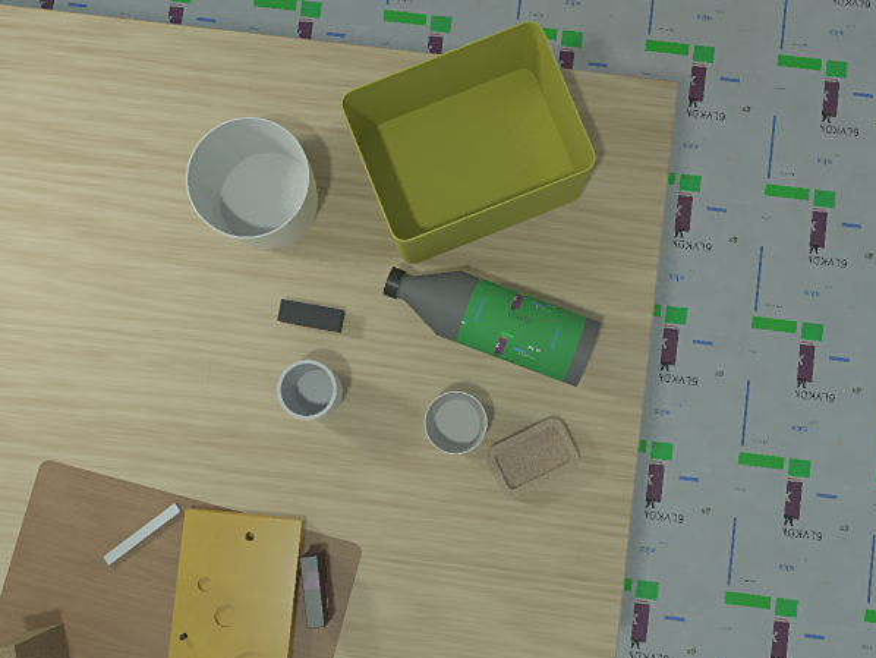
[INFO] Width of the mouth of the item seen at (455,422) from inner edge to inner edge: 0.058 metres
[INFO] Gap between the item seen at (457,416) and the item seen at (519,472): 0.013 metres
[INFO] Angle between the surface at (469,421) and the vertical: 90°
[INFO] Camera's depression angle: 83°
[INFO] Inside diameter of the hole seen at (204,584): 0.014 metres
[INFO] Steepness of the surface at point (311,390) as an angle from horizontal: 0°
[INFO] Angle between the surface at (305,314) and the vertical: 90°
